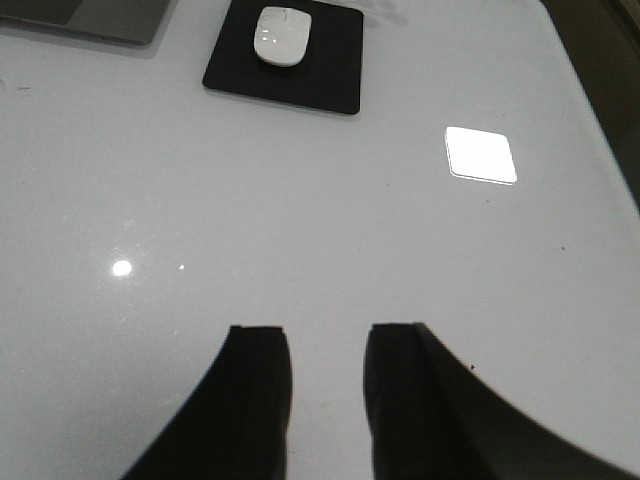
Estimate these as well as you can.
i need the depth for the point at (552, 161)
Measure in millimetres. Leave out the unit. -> 523
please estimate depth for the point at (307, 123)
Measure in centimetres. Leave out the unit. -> 49.5
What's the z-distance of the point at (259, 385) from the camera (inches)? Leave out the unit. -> 3.3
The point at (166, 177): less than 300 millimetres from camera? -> Nope
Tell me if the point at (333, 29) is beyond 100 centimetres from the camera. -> Nope
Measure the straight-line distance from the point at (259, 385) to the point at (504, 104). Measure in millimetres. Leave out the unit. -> 561
